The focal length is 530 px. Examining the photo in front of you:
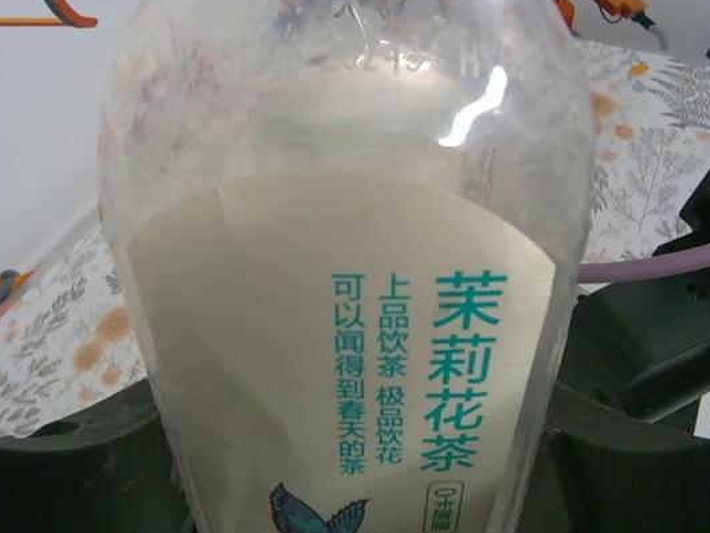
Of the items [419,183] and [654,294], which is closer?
[419,183]

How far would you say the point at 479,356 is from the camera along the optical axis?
67 mm

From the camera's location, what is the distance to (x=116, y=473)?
6.4 cm

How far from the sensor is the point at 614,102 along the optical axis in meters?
0.621

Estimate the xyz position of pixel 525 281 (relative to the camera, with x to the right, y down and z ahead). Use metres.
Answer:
(0.021, 0.002, 0.064)

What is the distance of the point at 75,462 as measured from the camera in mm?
55

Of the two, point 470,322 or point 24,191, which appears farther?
point 24,191

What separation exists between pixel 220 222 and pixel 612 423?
2.51 inches

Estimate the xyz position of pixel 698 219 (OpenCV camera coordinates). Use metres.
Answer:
(0.152, -0.021, 0.232)

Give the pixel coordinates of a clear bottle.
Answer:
(348,277)

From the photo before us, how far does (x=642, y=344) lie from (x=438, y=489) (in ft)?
0.504

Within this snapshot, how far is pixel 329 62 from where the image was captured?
2.34 inches

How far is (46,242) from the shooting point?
0.623 metres

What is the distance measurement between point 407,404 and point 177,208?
3.9 centimetres

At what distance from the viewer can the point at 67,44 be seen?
0.559 m

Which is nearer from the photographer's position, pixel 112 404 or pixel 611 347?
pixel 112 404

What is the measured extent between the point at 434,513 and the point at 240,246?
2.01 inches

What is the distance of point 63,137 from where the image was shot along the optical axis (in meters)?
0.594
